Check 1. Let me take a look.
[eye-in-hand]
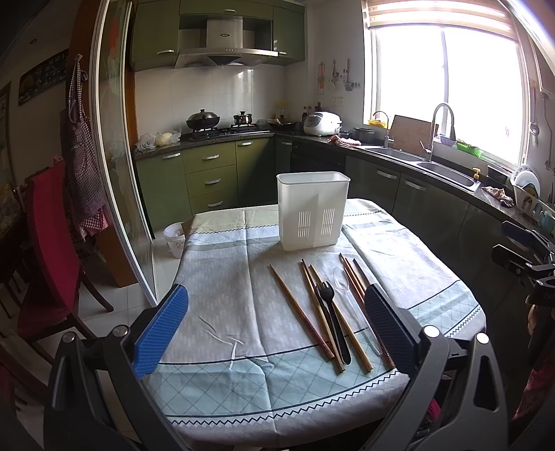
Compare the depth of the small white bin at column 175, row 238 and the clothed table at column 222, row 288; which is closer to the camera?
The clothed table
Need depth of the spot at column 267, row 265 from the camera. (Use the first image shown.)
42.6 cm
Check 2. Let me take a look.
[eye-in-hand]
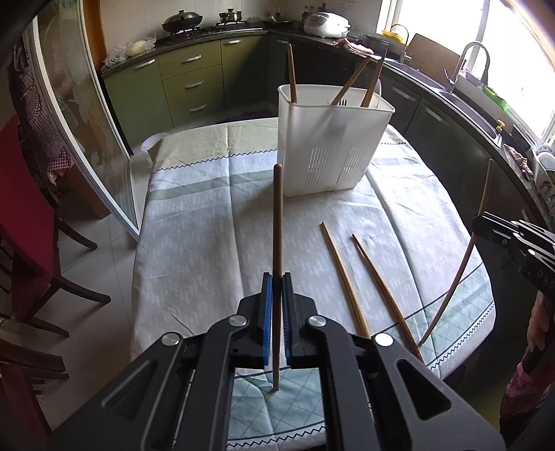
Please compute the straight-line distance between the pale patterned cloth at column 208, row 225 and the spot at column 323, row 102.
23.0 cm
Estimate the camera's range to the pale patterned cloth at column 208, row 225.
29.0 cm
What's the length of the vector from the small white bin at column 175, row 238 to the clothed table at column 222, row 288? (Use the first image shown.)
124.3 cm
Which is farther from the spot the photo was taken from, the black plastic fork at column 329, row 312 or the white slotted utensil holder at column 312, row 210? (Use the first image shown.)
The white slotted utensil holder
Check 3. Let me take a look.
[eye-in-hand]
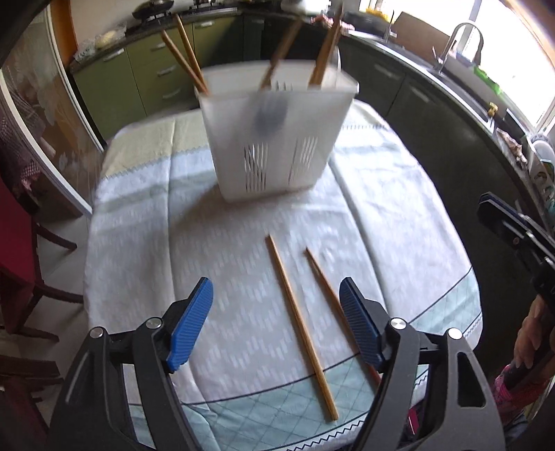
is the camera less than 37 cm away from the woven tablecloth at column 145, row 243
Yes
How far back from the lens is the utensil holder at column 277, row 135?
18.3 cm
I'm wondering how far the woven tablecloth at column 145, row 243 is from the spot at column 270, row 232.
16.0 cm
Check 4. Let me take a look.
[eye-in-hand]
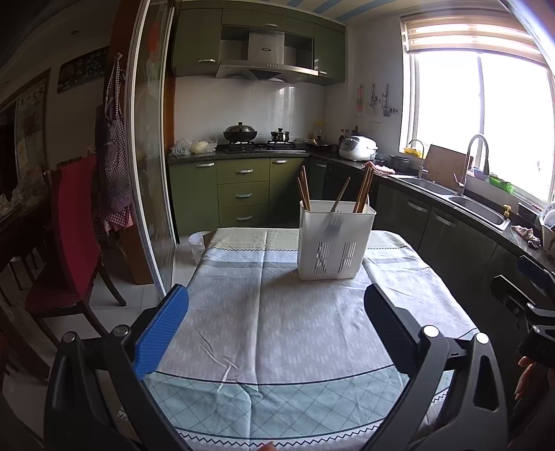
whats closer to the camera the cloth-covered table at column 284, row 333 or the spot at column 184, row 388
The spot at column 184, row 388
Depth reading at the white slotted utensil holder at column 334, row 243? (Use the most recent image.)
39.2 cm
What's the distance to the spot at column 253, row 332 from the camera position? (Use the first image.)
29.3 cm
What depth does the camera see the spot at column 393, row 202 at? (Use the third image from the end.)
32.8 cm
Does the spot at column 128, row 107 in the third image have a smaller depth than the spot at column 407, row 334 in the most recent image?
No
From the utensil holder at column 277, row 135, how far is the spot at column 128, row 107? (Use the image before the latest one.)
161.1 cm
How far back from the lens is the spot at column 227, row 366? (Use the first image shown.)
24.2 cm
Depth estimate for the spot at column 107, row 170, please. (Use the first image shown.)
68.7 cm
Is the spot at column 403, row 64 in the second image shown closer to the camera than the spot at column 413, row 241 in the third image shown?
No
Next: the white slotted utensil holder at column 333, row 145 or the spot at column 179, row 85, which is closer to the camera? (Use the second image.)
The white slotted utensil holder at column 333, row 145
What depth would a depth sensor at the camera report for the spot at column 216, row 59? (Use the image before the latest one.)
120.8 cm
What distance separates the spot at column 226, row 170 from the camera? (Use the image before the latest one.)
20.8 cm
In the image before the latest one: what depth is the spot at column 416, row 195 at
30.7 cm
